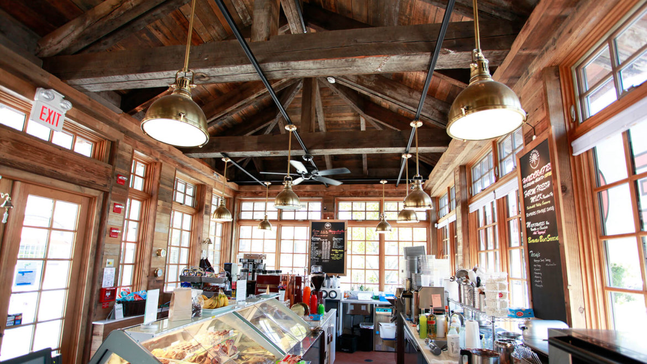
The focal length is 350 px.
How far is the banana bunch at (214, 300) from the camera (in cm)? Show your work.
Edge pixels: (203, 298), (228, 298)
Physical span ≈ 20.4 cm
Span in pixels = 228 − 203 = 25 px
Distance = focal length × physical span ÷ span in pixels = 350 × 20.4 ÷ 25 = 285.6 cm
